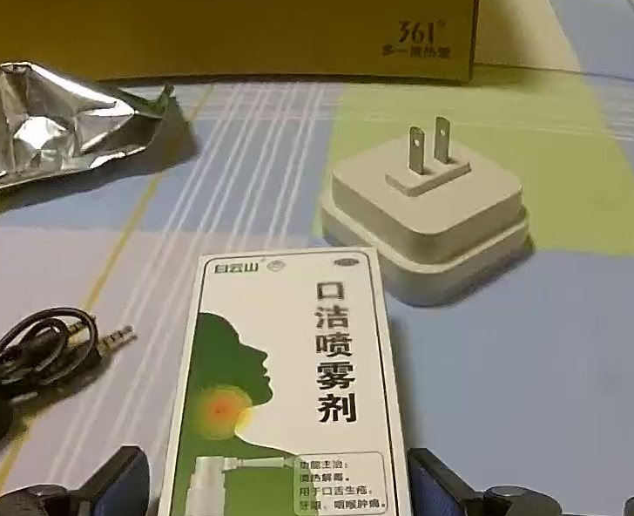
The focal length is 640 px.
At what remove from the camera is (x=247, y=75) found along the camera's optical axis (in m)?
0.376

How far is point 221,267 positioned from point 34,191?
0.528ft

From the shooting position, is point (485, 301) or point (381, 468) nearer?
point (381, 468)

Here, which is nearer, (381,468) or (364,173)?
(381,468)

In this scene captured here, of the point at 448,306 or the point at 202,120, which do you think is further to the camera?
the point at 202,120

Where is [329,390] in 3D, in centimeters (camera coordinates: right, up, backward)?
(0.3, -2.9, -14.1)

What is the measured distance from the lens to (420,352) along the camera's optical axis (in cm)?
20.7

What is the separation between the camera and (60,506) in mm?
95

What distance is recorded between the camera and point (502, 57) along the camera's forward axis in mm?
383

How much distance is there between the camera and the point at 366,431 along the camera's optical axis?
5.21 inches

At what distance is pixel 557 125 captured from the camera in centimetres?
32.1

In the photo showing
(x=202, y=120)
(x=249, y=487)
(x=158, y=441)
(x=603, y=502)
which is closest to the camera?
(x=249, y=487)

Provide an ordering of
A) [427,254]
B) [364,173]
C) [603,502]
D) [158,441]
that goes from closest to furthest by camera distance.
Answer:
[603,502]
[158,441]
[427,254]
[364,173]

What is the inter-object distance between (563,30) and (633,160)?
0.560ft

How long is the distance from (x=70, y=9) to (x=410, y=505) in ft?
1.110

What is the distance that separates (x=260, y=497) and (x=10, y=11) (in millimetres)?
347

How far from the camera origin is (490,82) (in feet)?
1.178

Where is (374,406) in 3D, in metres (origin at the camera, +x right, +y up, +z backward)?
(0.013, -0.032, -0.137)

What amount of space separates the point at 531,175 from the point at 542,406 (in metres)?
0.131

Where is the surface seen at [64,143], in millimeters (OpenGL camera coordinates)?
(-119, 56, -291)

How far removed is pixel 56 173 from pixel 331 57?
16.3 centimetres

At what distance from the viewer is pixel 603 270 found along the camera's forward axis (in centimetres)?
23.5

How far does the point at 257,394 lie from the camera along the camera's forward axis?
141mm
